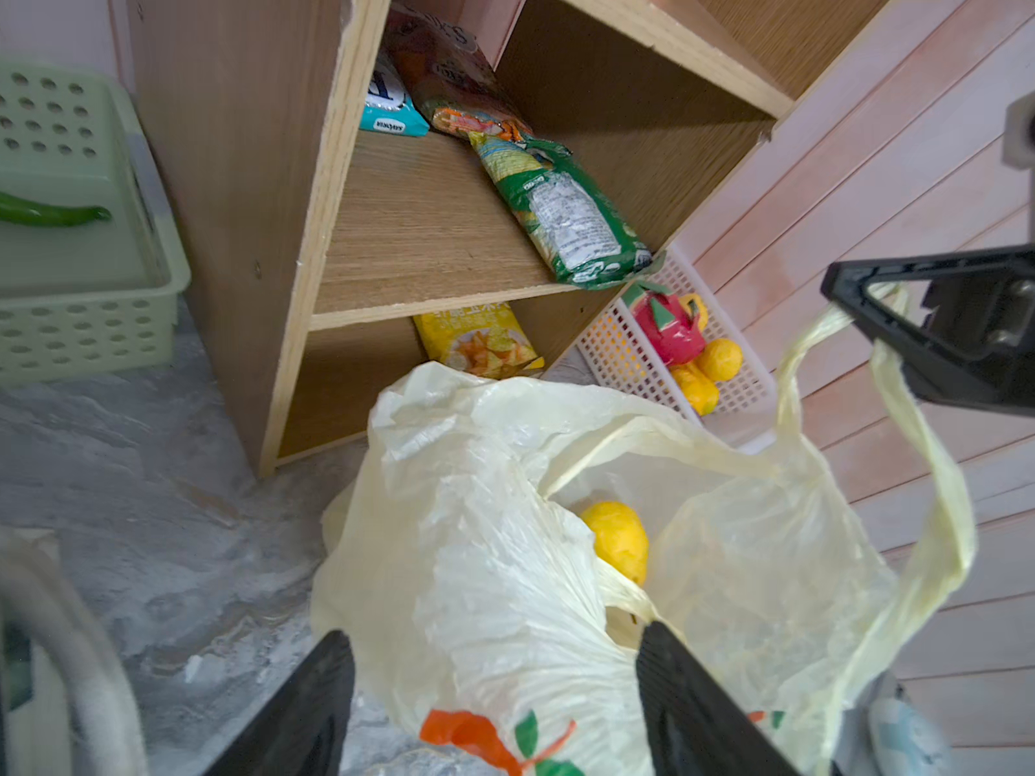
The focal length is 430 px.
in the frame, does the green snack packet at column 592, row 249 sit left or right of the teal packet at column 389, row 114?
Right.

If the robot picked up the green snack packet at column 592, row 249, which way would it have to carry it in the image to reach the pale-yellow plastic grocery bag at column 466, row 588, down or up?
Down.

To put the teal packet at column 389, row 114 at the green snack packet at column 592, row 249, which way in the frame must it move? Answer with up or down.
Down.

